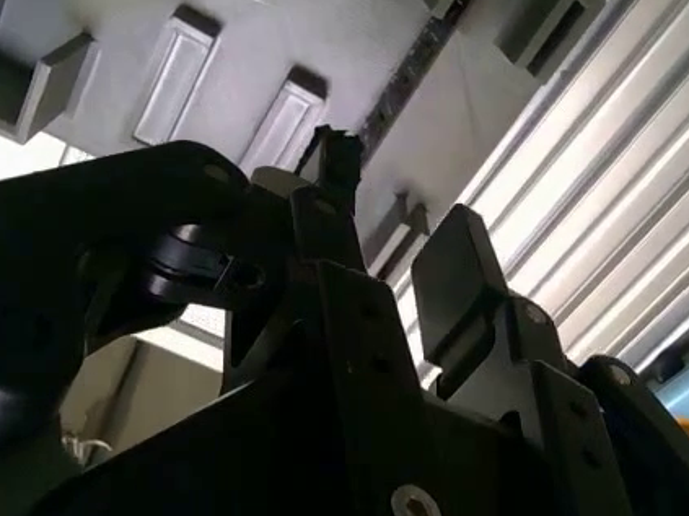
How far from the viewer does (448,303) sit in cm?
13.0

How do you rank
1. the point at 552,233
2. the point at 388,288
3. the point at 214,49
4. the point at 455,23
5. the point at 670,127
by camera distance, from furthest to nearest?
the point at 552,233, the point at 670,127, the point at 214,49, the point at 455,23, the point at 388,288

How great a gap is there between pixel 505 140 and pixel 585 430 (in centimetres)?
20.4

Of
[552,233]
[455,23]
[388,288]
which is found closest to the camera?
[388,288]

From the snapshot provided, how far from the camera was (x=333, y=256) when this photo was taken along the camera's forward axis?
0.345 feet

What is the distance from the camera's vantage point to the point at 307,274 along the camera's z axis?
0.311 ft

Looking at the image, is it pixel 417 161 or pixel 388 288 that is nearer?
pixel 388 288

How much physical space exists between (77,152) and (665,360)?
307 mm

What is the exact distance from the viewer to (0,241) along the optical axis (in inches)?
3.02

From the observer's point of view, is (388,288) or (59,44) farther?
(59,44)

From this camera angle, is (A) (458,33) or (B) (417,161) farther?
(B) (417,161)

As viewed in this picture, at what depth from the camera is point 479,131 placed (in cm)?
26.3

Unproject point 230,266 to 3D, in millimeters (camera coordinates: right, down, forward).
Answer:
(-18, 1, 102)

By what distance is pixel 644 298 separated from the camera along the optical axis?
0.318m

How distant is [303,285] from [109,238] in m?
0.027

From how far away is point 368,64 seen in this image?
0.813 feet

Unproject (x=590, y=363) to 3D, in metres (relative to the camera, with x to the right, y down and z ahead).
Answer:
(0.043, 0.019, 0.113)

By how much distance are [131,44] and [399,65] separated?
0.103m

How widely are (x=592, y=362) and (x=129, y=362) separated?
0.493m

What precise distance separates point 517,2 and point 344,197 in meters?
0.152

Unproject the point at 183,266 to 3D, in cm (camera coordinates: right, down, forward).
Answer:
(-2.4, 0.1, 9.9)

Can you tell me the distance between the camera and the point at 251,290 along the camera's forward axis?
0.343 ft

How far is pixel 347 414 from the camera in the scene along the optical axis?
2.79 inches
